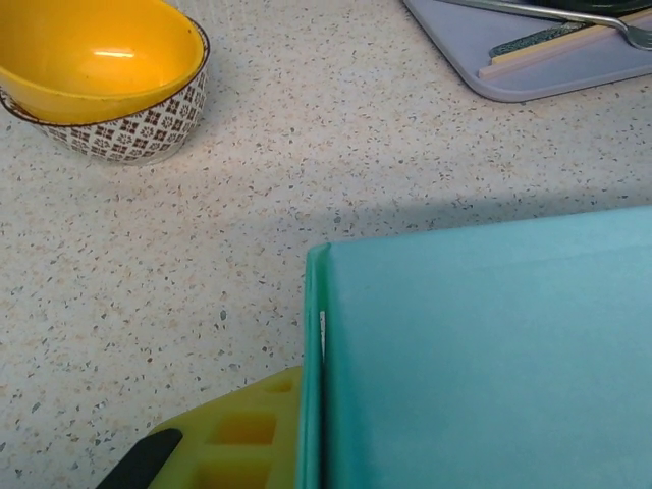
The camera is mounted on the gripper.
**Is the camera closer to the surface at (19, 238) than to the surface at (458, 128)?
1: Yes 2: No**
1

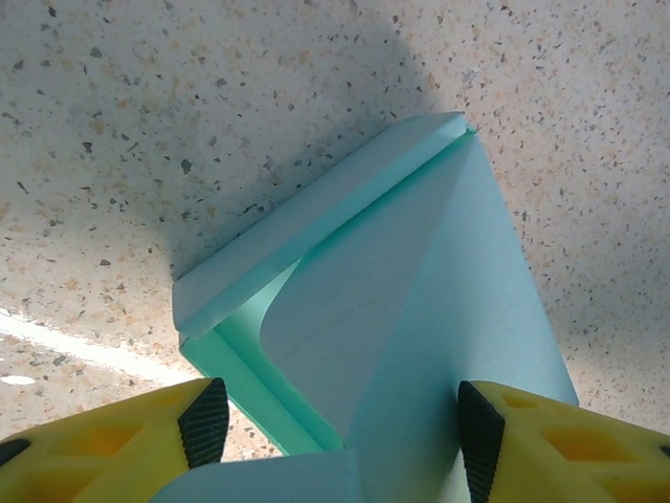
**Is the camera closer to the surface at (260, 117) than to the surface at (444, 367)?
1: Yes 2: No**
2

